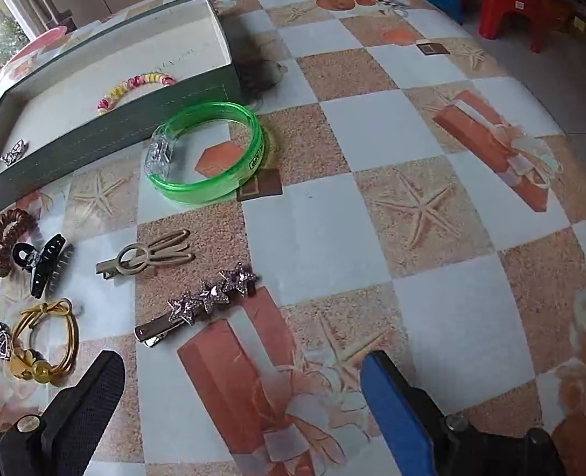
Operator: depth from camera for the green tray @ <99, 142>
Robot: Depth: 20.3 cm.
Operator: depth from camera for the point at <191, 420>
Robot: Depth: 12.6 cm.
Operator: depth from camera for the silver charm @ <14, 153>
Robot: Depth: 23.4 cm.
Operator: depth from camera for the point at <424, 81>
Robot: Depth: 21.8 cm.
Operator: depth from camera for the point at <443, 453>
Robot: Depth: 6.4 cm.
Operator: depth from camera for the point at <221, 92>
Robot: Depth: 20.5 cm.
